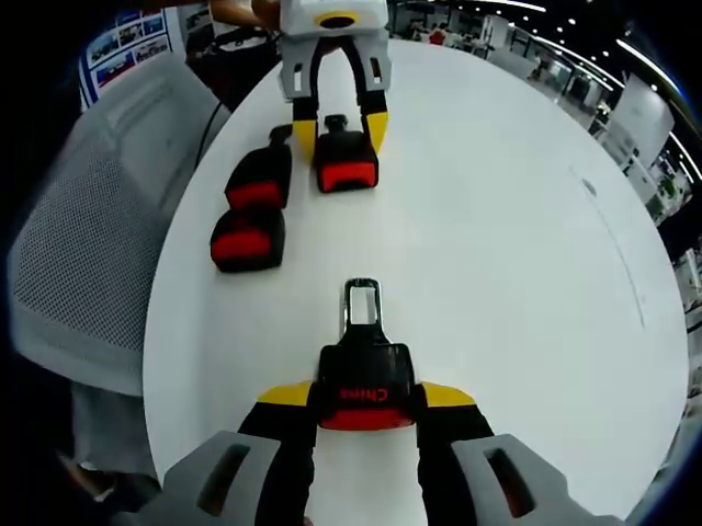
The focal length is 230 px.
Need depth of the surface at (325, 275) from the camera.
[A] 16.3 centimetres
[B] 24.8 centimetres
[A]

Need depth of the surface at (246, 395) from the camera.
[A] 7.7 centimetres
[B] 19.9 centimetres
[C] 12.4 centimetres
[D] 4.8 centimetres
[C]

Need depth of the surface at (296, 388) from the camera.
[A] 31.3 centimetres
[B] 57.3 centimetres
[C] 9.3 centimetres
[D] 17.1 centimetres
[C]

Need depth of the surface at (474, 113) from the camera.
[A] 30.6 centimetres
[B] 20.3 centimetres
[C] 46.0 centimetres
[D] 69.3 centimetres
[A]

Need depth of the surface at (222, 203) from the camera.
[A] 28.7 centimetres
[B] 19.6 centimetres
[B]

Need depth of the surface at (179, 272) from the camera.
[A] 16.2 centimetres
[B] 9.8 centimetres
[A]

